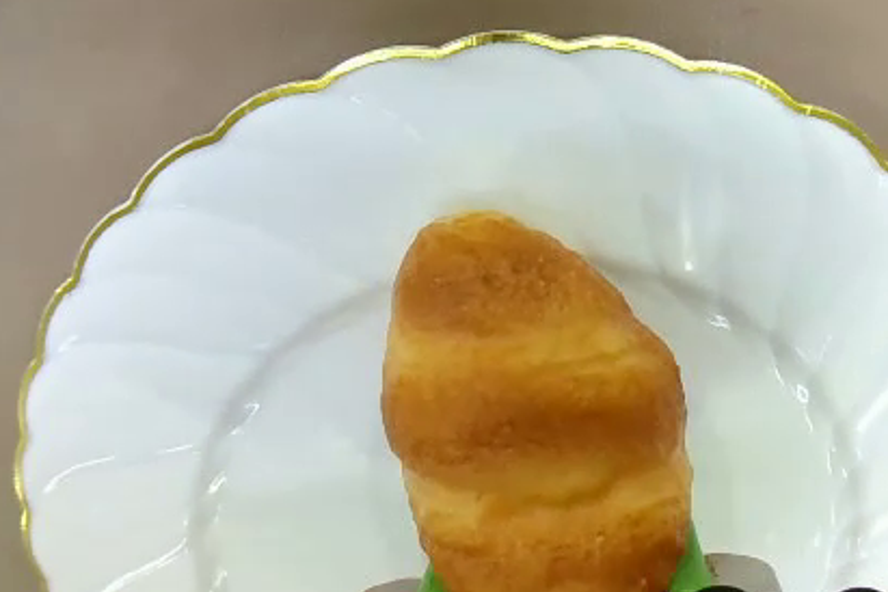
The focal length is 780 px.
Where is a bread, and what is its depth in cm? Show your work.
Pixel: (534, 402)
Edges: (416, 519), (687, 495)
Span in pixels = sqrt((687 - 416)**2 + (519 - 495)**2) = 272 px
Actual span ~ 4.1 cm
Depth = focal length * actual span / span in pixels = 780 * 4.1 / 272 = 11.8 cm
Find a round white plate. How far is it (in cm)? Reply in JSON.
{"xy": [208, 469], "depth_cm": 14.7}
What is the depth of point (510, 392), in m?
0.11
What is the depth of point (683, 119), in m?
0.12
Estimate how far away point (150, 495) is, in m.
0.15
